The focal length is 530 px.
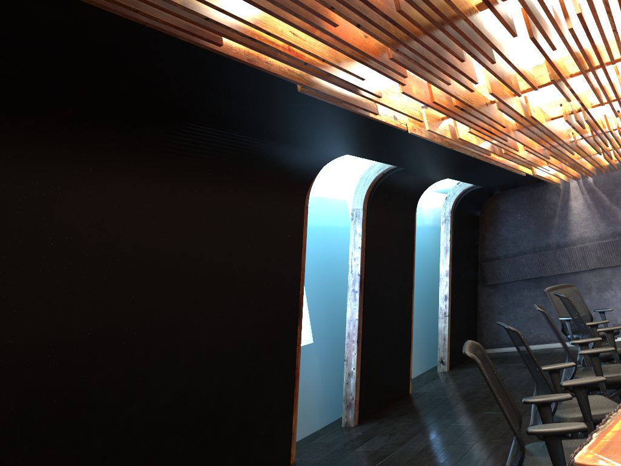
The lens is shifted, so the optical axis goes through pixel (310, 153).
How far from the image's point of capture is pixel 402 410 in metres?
7.12

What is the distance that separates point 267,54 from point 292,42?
154 millimetres

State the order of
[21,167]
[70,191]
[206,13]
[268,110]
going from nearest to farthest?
[206,13] → [21,167] → [70,191] → [268,110]

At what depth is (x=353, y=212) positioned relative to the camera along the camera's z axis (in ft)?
23.3

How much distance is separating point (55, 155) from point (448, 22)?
2.60 metres

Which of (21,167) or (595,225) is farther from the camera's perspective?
(595,225)

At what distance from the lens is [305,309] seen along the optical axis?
7.43m

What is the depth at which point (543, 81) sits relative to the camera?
15.2 feet

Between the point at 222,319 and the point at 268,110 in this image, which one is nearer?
the point at 268,110

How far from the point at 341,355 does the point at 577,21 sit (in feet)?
17.9

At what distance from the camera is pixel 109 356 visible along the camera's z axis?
3.85m

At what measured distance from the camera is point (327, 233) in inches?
329

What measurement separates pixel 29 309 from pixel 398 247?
214 inches

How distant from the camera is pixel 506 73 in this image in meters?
4.00

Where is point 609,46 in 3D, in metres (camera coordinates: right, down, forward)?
(1.98, -0.71, 3.53)

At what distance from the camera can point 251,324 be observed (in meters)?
5.12

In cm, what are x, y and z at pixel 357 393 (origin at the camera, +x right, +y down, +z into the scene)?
(60, 307, 681)

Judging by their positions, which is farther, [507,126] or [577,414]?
[507,126]

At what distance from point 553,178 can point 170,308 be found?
7.64 metres

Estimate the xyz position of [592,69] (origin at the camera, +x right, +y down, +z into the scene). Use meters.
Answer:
(2.08, -0.62, 3.92)

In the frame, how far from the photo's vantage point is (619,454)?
2218 mm

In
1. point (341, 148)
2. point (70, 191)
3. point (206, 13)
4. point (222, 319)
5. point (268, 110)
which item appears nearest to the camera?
point (206, 13)

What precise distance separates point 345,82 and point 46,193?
2.08 m
